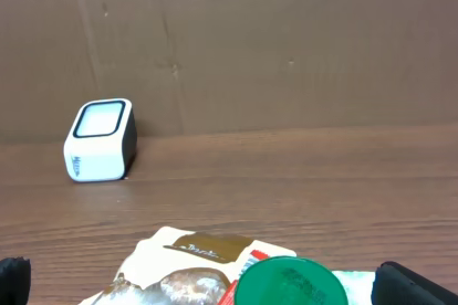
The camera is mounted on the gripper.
* **forward end effector travel left to the green-lidded jar:** 8.3 centimetres
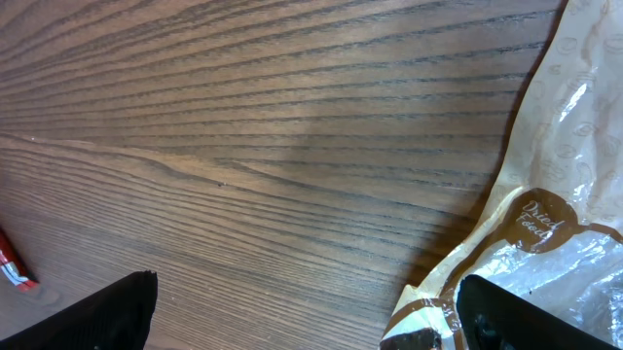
* **forward end effector travel left to the brown snack bag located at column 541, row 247:** 1.7 centimetres
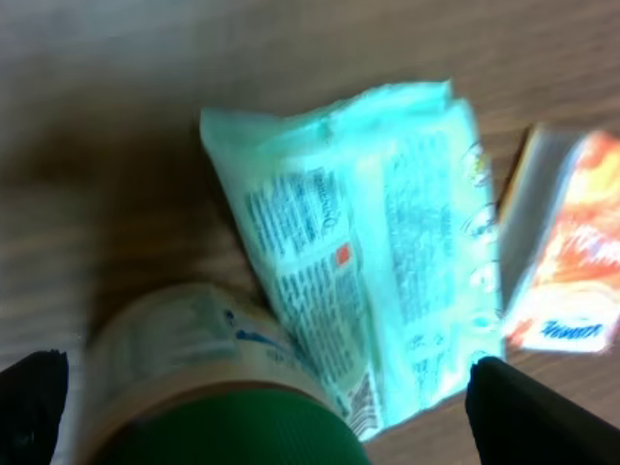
* **forward end effector travel left to the teal packet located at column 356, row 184:** 4.8 centimetres
